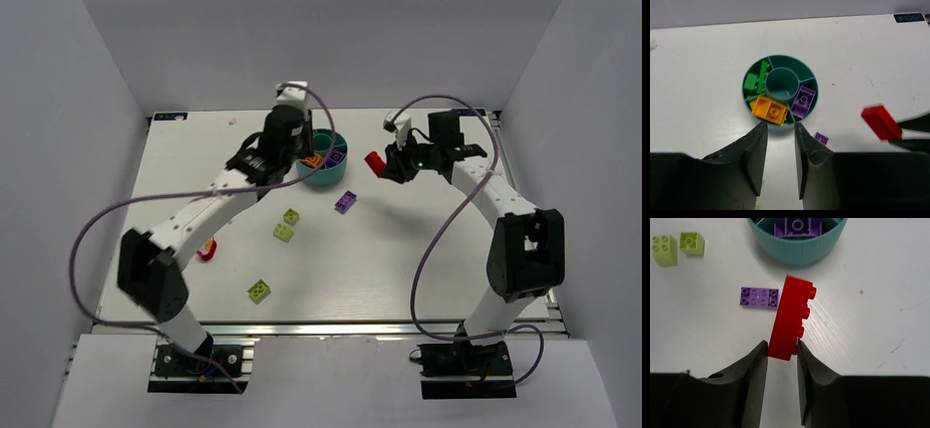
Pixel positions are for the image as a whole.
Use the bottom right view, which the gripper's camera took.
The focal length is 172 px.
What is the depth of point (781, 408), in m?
0.285
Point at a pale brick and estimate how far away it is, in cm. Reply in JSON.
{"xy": [665, 249], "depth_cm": 29.3}
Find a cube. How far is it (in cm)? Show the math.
Position in the image: (691, 242)
Opposite edges: (692, 232), (692, 255)
Size in the image = 255 - 232 = 23 px
Actual size ~ 3.8 cm
Depth = focal length * actual size / size in the image = 172 * 3.8 / 23 = 28.4 cm
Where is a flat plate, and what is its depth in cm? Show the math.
Position in the image: (759, 297)
Opposite edges: (758, 308), (760, 288)
Size in the image = sqrt((760 - 758)**2 + (308 - 288)**2) = 20 px
Actual size ~ 3.3 cm
Depth = focal length * actual size / size in the image = 172 * 3.3 / 20 = 28.4 cm
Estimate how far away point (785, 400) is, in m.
0.286
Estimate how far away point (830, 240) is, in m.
0.228
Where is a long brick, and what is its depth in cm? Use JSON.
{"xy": [791, 320], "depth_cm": 12.7}
